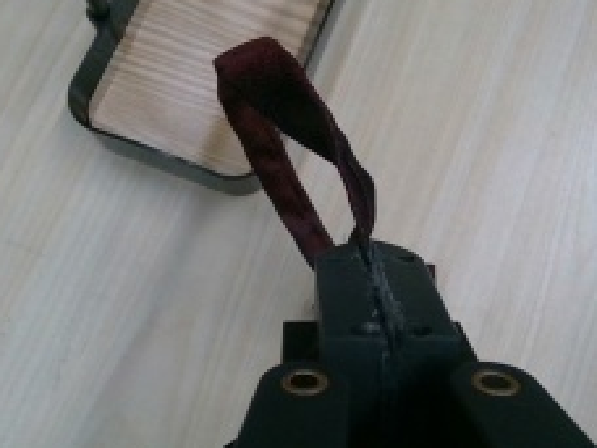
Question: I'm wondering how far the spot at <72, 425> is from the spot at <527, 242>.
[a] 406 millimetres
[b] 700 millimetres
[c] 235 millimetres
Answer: c

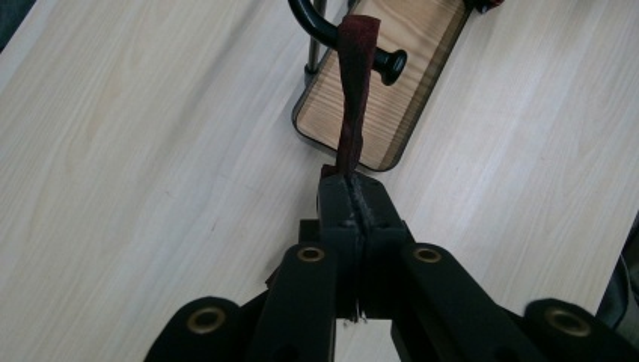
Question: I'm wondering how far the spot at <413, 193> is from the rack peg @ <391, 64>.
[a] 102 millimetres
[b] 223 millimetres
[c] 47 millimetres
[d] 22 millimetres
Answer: b

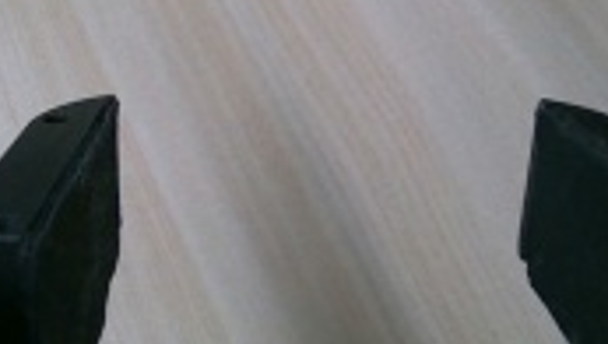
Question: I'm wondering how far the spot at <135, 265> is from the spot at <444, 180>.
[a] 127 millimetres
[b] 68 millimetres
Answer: b

